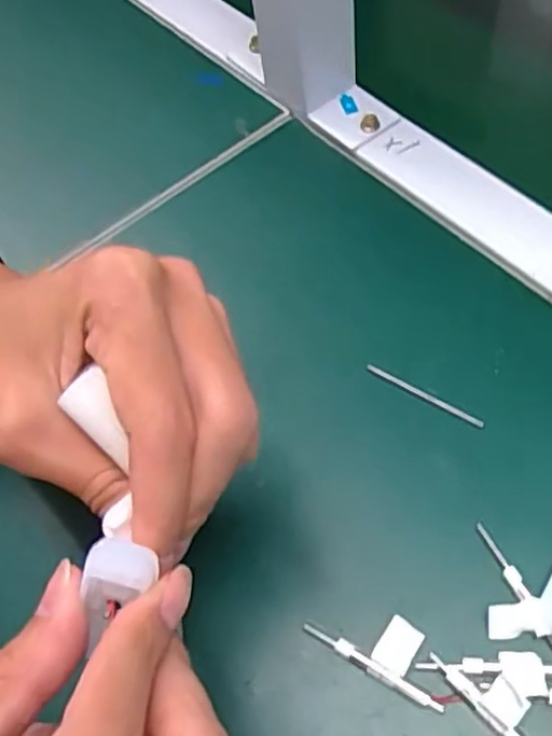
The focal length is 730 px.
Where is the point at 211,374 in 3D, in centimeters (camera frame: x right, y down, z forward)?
(-1.8, 0.2, 21.0)

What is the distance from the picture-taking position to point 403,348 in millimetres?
341

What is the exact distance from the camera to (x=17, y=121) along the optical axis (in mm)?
653

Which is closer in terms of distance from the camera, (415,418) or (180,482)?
(180,482)

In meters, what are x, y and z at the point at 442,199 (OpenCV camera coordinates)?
(0.091, -0.092, 0.397)

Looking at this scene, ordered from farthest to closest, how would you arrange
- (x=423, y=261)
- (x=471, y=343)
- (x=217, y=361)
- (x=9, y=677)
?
1. (x=423, y=261)
2. (x=471, y=343)
3. (x=217, y=361)
4. (x=9, y=677)

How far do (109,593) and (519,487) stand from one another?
0.174m

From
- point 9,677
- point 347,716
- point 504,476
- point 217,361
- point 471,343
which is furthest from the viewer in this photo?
point 471,343

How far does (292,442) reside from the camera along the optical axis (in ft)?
1.072

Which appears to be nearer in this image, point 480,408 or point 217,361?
point 217,361

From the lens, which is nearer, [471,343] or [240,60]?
[471,343]

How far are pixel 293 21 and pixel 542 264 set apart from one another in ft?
0.629

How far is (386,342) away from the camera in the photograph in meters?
0.346

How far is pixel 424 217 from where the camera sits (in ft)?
1.263

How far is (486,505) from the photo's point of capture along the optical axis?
29.3 cm

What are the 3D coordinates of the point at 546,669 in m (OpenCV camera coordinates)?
(0.098, 0.109, 0.257)

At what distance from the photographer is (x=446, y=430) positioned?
1.035 feet

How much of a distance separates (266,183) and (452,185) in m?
0.105

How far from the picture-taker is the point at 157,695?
0.173 metres

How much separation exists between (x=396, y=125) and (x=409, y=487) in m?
0.225

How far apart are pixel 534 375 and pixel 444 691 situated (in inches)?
5.53

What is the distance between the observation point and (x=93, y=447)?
0.219m

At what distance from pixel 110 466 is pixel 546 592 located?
16.8cm
